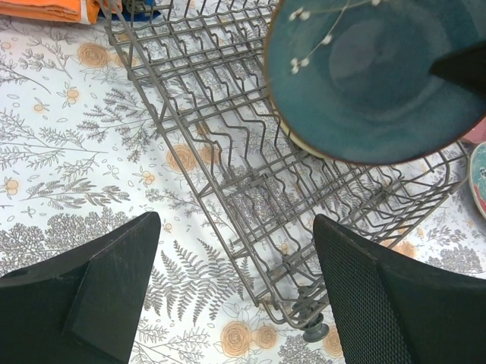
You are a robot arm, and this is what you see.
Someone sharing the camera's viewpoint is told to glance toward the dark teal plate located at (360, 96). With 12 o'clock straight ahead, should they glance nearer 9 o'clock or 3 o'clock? 3 o'clock
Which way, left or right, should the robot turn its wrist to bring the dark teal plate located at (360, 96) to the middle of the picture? right
